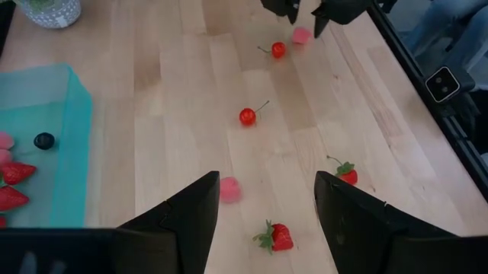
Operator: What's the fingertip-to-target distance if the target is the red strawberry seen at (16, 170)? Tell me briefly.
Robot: About 0.394 m straight-line.
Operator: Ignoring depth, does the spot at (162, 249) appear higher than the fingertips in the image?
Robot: Nope.
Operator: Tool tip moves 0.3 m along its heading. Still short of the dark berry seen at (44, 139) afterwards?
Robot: Nope.
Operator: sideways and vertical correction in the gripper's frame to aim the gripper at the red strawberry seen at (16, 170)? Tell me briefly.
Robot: Go 0.324 m left and 0.098 m down.
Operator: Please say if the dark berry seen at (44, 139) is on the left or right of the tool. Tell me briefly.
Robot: left
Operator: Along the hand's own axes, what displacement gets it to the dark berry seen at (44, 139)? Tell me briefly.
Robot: You'd move 0.307 m left, 0.067 m down and 0.239 m forward.
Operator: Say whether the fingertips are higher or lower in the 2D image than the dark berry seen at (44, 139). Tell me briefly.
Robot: In the 2D image, the fingertips appear lower than the dark berry seen at (44, 139).
